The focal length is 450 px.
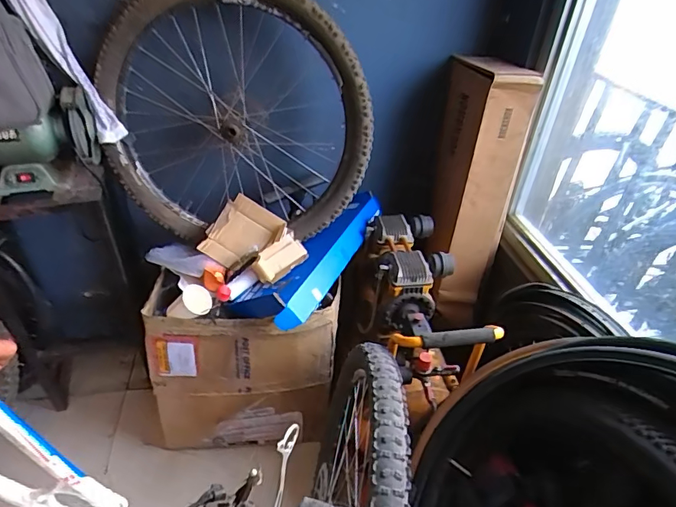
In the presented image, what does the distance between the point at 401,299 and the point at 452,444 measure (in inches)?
13.32

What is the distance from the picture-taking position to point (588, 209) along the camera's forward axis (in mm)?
1509

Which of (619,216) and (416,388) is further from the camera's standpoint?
(619,216)

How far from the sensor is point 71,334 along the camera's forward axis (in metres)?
1.453

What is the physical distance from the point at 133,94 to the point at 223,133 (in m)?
0.219

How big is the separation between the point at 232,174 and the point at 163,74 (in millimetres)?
264

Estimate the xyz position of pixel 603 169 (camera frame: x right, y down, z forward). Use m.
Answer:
(0.923, -0.291, 1.581)

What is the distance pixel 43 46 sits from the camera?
0.942 m

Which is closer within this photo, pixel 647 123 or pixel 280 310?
pixel 280 310

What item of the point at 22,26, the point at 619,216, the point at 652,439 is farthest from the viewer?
the point at 619,216

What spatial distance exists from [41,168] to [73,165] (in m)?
0.098

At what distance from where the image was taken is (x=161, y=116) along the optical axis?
1056 millimetres

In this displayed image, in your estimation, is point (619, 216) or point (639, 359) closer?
point (639, 359)

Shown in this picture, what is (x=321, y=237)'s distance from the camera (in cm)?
116.6

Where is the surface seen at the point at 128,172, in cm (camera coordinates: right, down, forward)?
(-50.7, -19.7, 109.9)

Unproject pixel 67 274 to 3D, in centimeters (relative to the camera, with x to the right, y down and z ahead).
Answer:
(-81.7, 6.3, 137.1)

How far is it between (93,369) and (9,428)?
951mm

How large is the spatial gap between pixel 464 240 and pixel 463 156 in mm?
225

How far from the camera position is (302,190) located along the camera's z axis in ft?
3.818

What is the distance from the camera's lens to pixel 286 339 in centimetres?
108.6

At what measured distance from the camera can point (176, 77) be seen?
101.3 centimetres

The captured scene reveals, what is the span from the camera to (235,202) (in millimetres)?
1140

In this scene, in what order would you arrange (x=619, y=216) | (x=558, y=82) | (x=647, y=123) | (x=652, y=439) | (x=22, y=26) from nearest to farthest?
(x=652, y=439) < (x=22, y=26) < (x=558, y=82) < (x=647, y=123) < (x=619, y=216)
